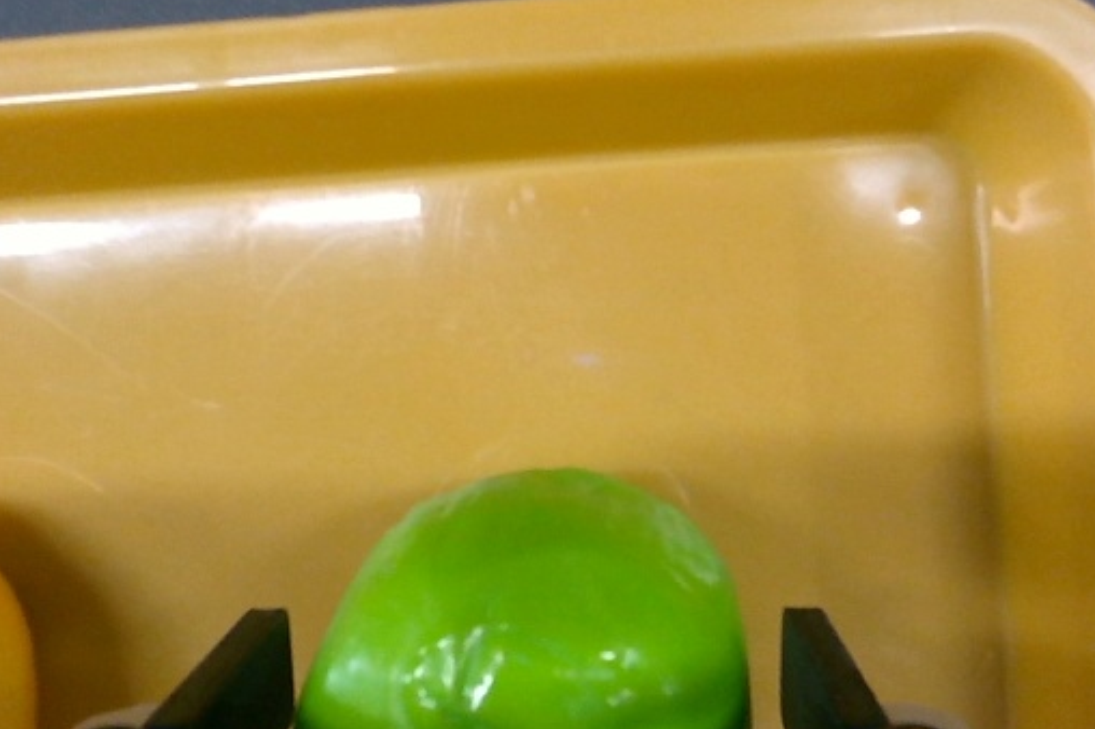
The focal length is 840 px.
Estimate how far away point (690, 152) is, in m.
0.179
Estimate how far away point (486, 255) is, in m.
0.180
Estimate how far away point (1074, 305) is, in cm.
15.8
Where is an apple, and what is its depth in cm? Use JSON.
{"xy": [529, 652], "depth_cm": 11.5}
